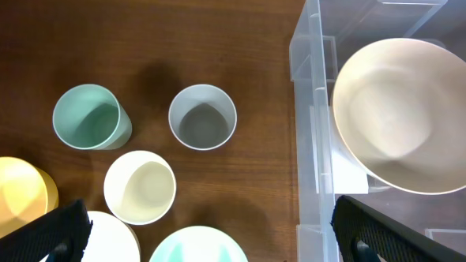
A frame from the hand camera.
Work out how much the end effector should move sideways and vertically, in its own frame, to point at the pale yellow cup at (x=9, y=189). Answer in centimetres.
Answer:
Aligning the claw with the pale yellow cup at (x=9, y=189) in the gripper frame takes 28.0 cm to the left and 16.5 cm down.
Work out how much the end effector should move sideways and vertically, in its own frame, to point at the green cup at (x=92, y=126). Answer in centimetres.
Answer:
To line the gripper up with the green cup at (x=92, y=126) in its own frame, it should move 17.1 cm to the left and 9.5 cm down.
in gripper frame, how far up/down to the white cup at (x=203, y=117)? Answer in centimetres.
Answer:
In the end effector's frame, the vertical correction needed to align with the white cup at (x=203, y=117) is 8.9 cm down.
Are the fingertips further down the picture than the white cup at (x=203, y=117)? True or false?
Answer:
True.
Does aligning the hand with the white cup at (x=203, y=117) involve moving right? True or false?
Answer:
False
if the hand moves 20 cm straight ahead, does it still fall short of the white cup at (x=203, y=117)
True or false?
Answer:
True
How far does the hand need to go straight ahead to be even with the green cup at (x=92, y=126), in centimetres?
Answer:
Only counting the approach direction, the green cup at (x=92, y=126) is forward of the fingertip plane by 25.0 cm.
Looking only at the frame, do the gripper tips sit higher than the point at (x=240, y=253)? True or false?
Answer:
True.
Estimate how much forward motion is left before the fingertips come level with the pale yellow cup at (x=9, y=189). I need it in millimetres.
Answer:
Moving straight along its axis, the tool tip reaches the level of the pale yellow cup at (x=9, y=189) after 198 mm.
